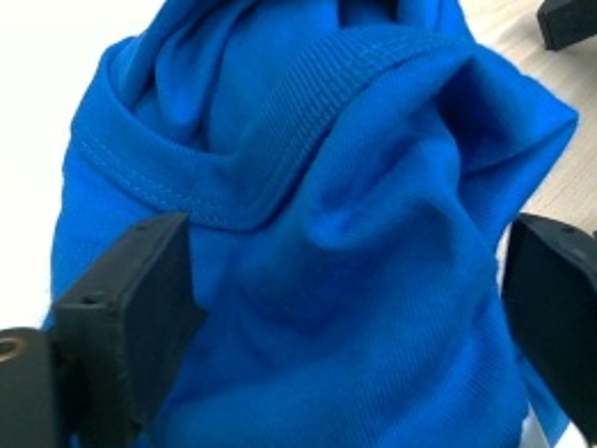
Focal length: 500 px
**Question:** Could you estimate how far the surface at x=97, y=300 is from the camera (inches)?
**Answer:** Maybe 2.6 inches.

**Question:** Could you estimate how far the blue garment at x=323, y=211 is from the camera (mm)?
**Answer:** About 69 millimetres from the camera.

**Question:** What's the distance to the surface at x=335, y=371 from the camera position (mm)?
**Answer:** It's roughly 66 millimetres from the lens.

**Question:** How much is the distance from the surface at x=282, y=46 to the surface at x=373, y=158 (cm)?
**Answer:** Just about 3.6 centimetres.

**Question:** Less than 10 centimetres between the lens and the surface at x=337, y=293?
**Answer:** yep

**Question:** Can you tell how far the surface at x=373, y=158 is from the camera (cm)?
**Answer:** That's 7.0 centimetres.

